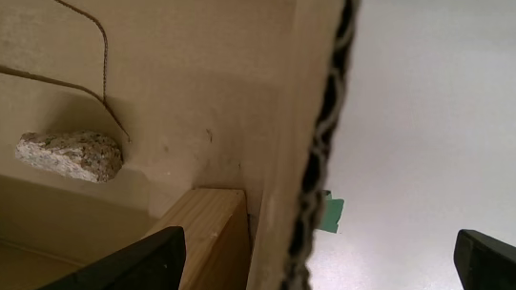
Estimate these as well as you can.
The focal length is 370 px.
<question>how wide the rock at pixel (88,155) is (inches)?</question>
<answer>approx. 1.0in</answer>
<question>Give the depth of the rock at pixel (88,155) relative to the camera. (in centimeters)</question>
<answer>approx. 20.0cm</answer>
